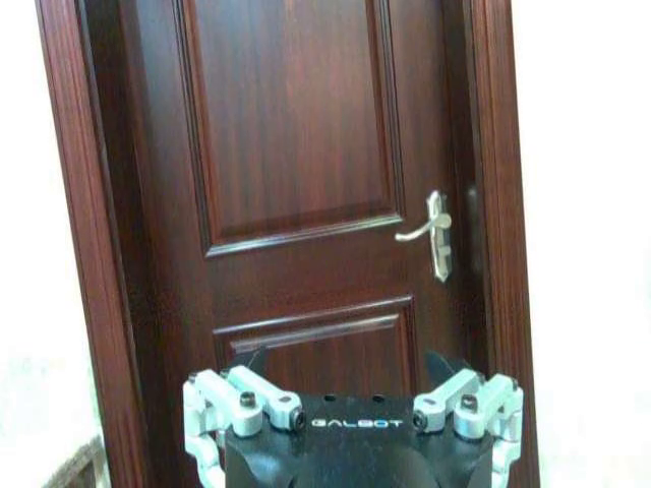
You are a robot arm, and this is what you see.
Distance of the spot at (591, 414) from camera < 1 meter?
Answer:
Yes
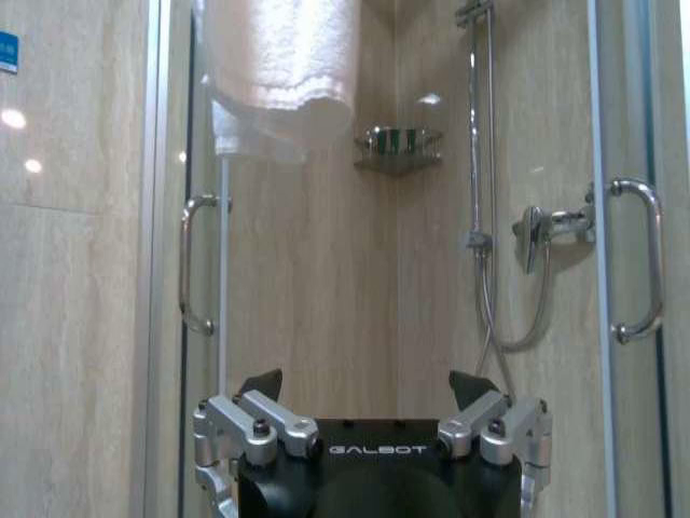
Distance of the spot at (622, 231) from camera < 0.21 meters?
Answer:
No
